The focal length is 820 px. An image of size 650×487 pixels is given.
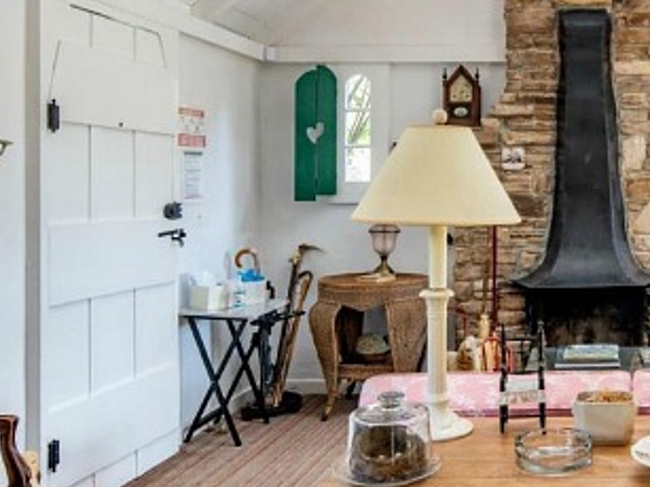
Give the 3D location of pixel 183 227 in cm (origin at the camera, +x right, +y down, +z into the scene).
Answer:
(-75, -9, 494)

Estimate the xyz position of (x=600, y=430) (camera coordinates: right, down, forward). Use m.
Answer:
(0.59, 0.41, 1.67)

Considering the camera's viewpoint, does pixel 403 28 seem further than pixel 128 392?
Yes

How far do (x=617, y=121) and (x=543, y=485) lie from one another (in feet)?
13.5

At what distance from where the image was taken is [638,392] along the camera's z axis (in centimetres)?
233

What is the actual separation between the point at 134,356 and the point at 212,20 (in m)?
2.07

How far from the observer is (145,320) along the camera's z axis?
4425mm

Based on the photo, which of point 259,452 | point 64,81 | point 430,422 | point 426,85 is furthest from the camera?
point 426,85

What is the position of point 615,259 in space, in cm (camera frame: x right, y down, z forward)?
(182, 10, 488)

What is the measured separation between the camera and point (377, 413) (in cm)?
158

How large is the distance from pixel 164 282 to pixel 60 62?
4.29 ft

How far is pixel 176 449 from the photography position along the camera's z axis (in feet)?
15.2

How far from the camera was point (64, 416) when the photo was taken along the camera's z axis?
3789mm

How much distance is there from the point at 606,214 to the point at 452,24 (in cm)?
172

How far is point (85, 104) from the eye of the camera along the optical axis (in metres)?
3.89

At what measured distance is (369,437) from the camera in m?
1.56

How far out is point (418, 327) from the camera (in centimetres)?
516

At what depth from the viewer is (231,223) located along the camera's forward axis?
5.60m

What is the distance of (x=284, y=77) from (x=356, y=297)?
1821mm

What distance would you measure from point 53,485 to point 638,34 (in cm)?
418

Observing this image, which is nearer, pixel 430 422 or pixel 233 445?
pixel 430 422

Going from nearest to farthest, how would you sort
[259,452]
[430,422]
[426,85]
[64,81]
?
1. [430,422]
2. [64,81]
3. [259,452]
4. [426,85]

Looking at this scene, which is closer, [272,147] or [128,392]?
[128,392]
